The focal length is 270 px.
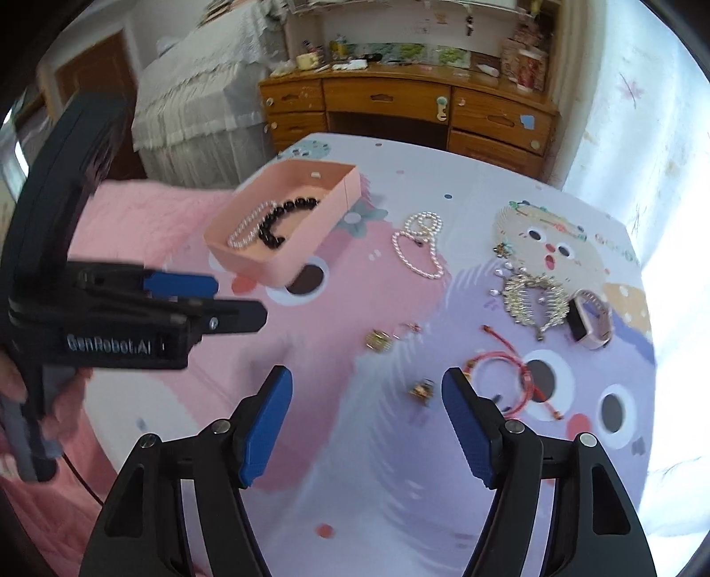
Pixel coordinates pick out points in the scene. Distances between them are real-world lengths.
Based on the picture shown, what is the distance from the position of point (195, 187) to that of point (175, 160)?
0.869 ft

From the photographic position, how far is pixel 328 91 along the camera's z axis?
2.661ft

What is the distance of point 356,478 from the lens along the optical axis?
0.176m

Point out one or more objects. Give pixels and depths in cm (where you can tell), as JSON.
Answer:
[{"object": "red cord bracelet", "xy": [501, 381]}, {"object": "pearl necklace", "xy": [422, 244]}, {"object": "spiky gold bracelet", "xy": [535, 302]}, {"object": "gold pendant", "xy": [380, 340], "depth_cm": 23.4}, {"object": "small gold charm", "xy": [422, 391], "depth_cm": 20.8}, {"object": "wooden dresser", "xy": [399, 102], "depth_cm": 75.6}]

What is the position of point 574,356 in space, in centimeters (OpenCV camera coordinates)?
(20.6, 5.0, 21.0)

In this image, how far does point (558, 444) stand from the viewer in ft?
0.216

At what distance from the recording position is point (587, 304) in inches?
9.41

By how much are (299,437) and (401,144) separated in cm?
49.1

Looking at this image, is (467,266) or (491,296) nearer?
(491,296)

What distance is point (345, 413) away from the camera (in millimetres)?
204

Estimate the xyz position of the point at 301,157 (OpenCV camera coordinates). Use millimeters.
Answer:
(-122, -274, 441)

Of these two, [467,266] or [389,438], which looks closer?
[389,438]

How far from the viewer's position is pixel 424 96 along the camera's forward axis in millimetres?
698

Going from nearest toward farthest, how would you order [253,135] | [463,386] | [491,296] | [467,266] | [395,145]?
[463,386], [491,296], [467,266], [395,145], [253,135]

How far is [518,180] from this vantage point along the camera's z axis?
1.222 ft

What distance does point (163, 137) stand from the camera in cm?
113.5

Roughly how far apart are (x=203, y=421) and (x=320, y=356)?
13.0 cm

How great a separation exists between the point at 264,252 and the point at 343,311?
13.0cm
